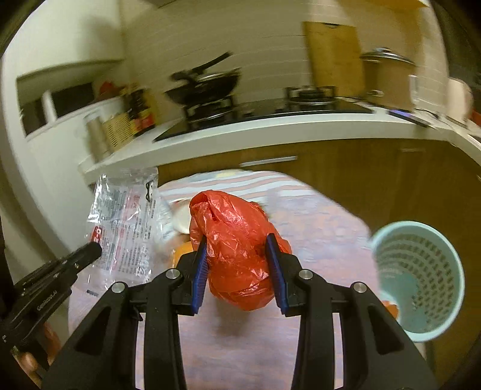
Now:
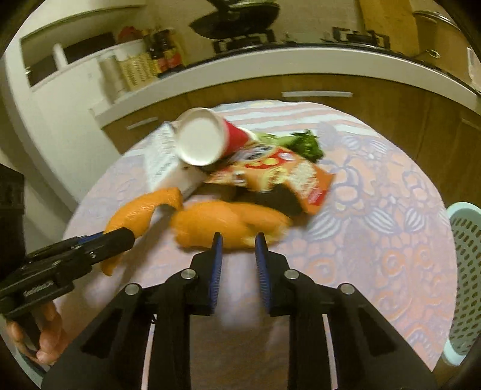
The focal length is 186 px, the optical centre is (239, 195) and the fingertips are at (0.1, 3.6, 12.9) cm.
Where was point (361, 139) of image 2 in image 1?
[298, 200]
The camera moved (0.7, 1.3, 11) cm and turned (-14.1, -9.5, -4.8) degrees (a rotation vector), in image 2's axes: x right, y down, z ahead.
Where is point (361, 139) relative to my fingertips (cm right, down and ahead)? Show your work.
Match in image 1: (298, 200)
Lens distortion: too large to triangulate
Depth ~ 19.4 cm
Right of the camera ~ 15.7 cm
Down from the camera ~ -7.1 cm
From the fingertips = (right, down, depth) - fingertips = (15.7, -7.1, 19.4) - (0.1, 3.6, 12.9) = (15.6, -10.7, 6.5) cm
If I closed now, would that point be between the fingertips? no
